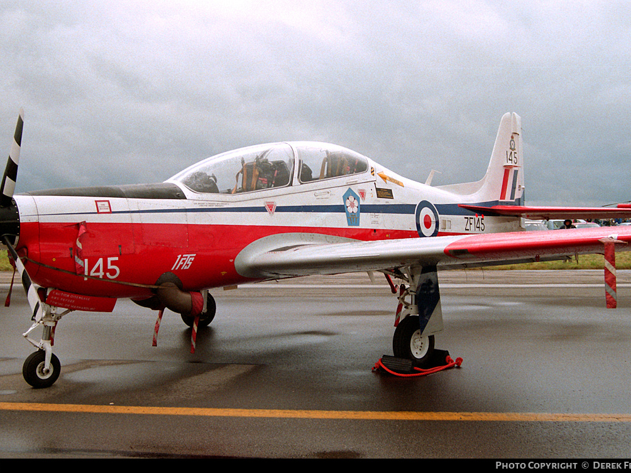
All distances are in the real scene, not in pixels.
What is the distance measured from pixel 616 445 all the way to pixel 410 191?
4270 mm

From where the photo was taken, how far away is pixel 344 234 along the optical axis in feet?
20.0

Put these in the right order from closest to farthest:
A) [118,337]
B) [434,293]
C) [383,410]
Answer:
[383,410] < [434,293] < [118,337]

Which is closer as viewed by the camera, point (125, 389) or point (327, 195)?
point (125, 389)

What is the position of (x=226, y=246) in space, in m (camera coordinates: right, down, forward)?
(-0.91, 0.10, 5.11)

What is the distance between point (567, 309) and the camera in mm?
9211

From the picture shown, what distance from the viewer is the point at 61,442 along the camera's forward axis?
10.5ft

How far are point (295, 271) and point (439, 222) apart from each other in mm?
3022

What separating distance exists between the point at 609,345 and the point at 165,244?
17.6 ft

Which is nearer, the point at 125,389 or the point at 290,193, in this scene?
the point at 125,389

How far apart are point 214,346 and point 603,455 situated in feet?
14.4

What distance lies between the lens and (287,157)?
5.74 meters

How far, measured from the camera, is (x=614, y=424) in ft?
11.8

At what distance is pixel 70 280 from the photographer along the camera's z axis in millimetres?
4261

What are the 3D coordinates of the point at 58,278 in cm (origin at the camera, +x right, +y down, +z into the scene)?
(-219, 36, 422)

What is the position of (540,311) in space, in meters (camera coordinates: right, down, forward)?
(3.92, 1.32, 8.96)

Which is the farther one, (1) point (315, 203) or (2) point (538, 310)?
(2) point (538, 310)

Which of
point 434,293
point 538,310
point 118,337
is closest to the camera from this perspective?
point 434,293

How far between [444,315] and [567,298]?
376 centimetres

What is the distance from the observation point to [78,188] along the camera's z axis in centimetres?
459

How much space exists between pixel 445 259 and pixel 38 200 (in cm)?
360

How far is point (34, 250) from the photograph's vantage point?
4089 millimetres

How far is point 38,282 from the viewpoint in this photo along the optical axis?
422cm
